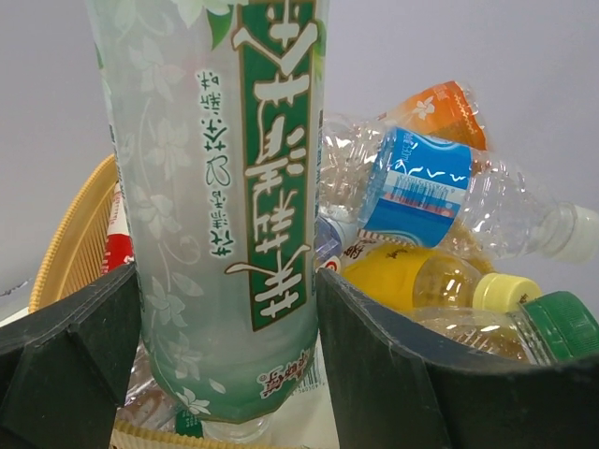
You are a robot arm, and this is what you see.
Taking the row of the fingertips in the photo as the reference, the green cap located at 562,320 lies below it.
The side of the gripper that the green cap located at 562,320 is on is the right.
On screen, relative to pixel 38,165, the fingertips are lower.
